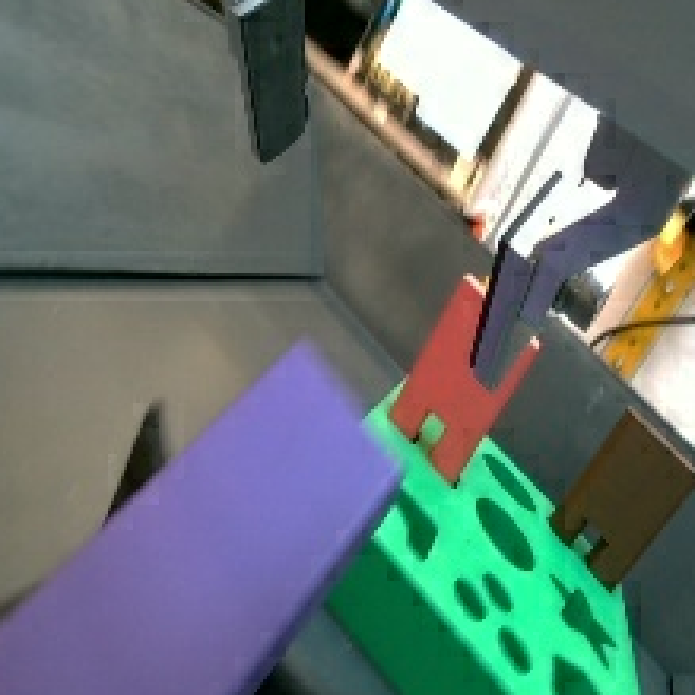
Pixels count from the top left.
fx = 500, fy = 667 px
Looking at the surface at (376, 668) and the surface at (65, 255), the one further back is the surface at (65, 255).
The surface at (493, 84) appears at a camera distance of 218.1 centimetres.
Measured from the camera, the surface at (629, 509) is 39.5 centimetres away.
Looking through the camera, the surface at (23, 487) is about 23.6 centimetres away.
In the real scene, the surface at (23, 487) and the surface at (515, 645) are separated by 27.3 centimetres, point to point.
